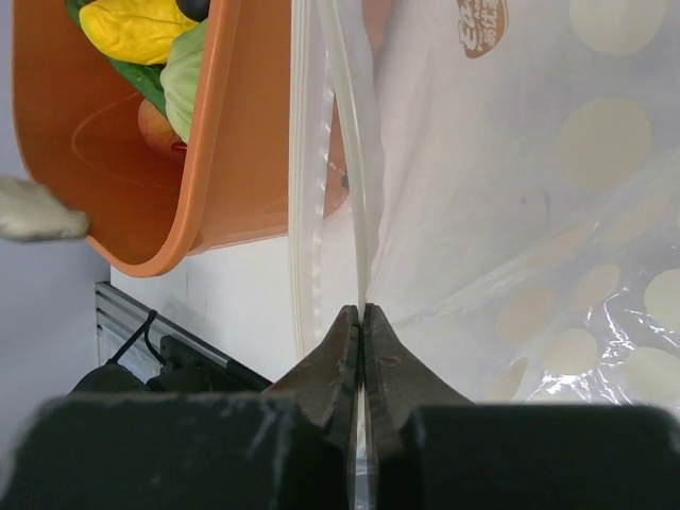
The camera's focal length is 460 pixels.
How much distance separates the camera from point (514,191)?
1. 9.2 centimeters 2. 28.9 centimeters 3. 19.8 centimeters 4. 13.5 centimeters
2
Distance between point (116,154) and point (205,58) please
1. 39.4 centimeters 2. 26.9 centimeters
2
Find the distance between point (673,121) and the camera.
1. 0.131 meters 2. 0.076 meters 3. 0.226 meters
3
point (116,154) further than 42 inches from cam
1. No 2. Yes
1
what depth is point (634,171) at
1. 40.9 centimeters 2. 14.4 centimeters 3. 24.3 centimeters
3
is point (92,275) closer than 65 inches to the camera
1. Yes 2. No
1
